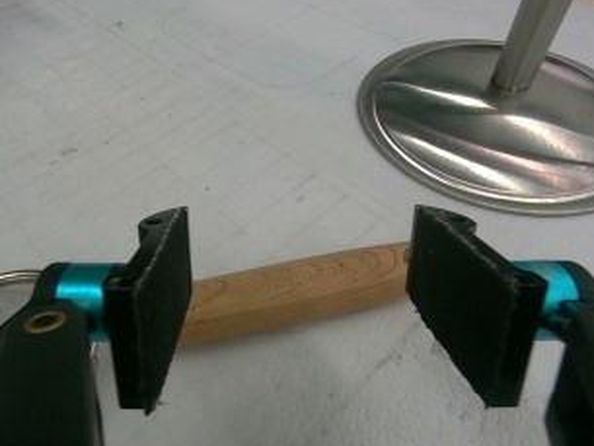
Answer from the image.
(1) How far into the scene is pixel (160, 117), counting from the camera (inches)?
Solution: 9.2 inches
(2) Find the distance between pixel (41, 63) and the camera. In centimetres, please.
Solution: 27.3 centimetres
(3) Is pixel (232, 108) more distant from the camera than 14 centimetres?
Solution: yes
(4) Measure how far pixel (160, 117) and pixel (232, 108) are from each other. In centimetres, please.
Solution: 4.1 centimetres
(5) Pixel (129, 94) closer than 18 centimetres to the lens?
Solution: no
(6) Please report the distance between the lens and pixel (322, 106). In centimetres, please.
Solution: 23.9 centimetres
